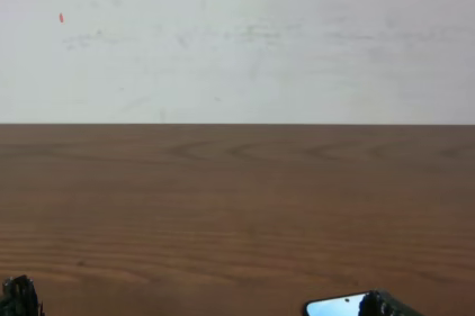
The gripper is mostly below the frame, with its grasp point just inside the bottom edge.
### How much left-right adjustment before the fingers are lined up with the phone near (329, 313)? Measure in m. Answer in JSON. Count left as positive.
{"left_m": -0.102}

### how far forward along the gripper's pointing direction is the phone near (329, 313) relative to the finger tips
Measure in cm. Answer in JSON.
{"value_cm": 13.9}

